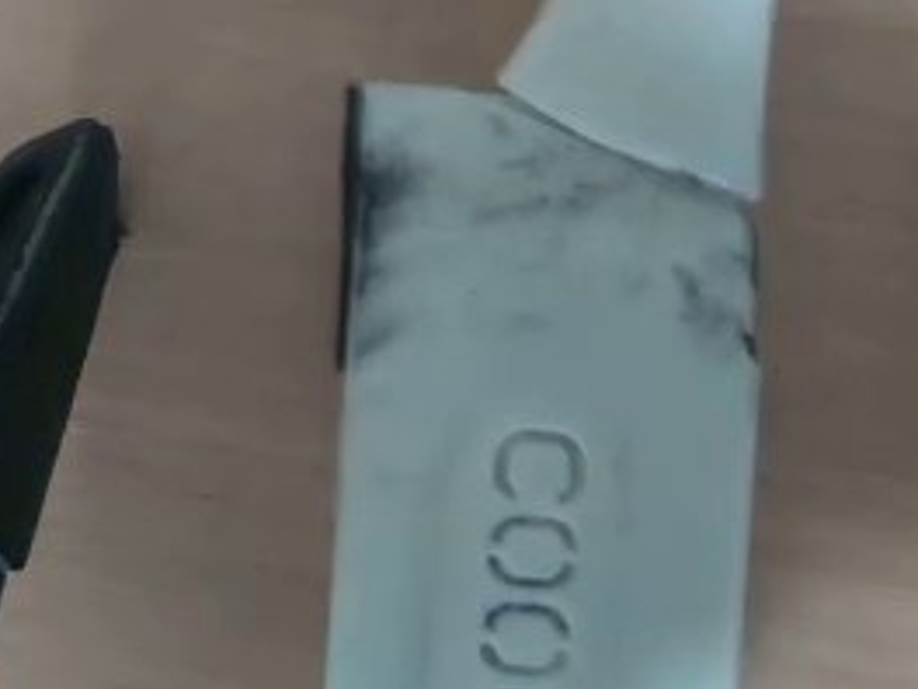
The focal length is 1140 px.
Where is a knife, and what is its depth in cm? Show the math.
Location: (551, 224)
Opposite edges: (346, 168), (748, 204)
Size in the image = √((748 - 346)² + (204 - 168)²) = 404 px
Real size ≈ 4.6 cm
Distance = focal length · real size / size in the image = 1140 · 4.6 / 404 = 13.0 cm
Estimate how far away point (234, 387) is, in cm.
14.1
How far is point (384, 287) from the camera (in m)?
0.127
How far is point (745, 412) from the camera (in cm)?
12.7
